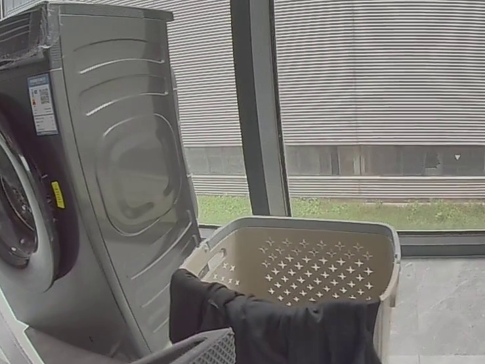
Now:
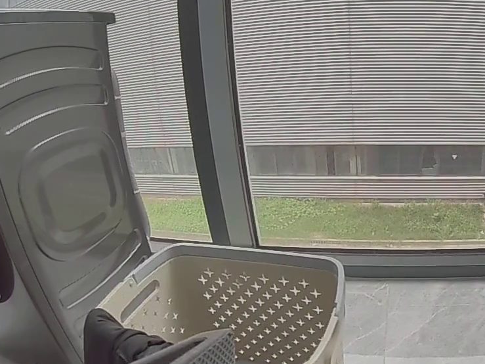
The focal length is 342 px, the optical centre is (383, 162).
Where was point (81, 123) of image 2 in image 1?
[143, 111]
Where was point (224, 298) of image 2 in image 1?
[282, 265]
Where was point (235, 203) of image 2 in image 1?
[275, 192]
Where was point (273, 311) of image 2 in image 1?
[327, 275]
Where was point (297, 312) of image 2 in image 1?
[349, 274]
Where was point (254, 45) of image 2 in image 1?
[295, 45]
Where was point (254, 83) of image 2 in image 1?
[294, 79]
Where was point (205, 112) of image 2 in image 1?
[253, 104]
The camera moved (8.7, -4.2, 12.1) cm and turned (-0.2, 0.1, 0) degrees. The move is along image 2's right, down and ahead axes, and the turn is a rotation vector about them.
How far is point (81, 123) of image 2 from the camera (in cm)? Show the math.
Same point in image 1: (143, 111)
Lens distortion: too large to triangulate
Depth by eye ≈ 58.9 cm
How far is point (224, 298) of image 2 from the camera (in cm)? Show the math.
Same point in image 1: (282, 265)
Lens distortion: too large to triangulate
Depth by eye ≈ 62.8 cm
